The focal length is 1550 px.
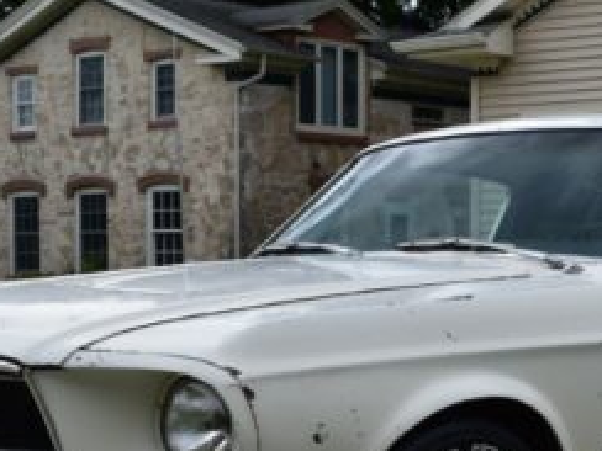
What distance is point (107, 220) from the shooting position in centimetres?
2970

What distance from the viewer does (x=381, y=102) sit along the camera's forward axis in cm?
3015

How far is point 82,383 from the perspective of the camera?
10.8 feet

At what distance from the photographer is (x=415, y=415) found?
342 centimetres

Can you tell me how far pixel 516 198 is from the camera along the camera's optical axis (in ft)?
15.3

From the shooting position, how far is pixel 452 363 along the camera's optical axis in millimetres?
3564

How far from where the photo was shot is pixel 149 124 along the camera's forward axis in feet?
94.2

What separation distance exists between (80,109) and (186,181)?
344 centimetres

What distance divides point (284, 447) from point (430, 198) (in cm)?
181

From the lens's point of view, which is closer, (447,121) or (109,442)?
(109,442)

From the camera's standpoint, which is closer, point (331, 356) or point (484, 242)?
point (331, 356)

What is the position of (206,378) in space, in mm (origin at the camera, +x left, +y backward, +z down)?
(192, -3148, 311)

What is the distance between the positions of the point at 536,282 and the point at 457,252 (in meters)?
0.54

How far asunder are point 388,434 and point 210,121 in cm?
2445

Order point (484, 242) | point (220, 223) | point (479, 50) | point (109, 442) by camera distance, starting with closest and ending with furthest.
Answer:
point (109, 442) → point (484, 242) → point (479, 50) → point (220, 223)

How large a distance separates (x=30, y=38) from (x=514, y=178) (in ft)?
88.9

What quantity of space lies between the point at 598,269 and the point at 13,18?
27.2 meters

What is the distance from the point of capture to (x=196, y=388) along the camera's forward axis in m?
3.22

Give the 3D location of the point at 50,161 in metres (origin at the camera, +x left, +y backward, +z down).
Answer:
(4.85, -30.57, -1.23)

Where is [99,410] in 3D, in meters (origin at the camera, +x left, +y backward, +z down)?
(0.42, -3.28, 0.39)

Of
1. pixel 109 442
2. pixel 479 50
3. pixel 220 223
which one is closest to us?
pixel 109 442

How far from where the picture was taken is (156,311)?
3.47m

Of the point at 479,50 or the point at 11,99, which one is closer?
the point at 479,50
